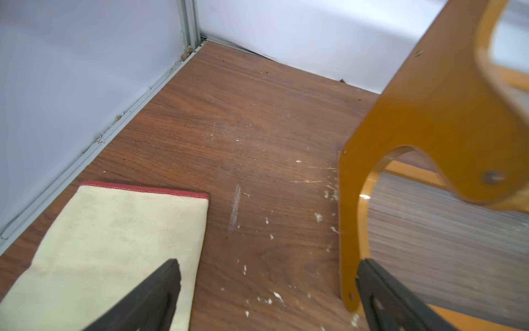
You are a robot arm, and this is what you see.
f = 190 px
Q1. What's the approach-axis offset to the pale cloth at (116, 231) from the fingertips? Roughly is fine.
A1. 3 in

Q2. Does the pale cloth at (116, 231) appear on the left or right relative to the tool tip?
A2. Left

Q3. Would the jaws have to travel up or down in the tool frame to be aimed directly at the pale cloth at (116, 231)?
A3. Down

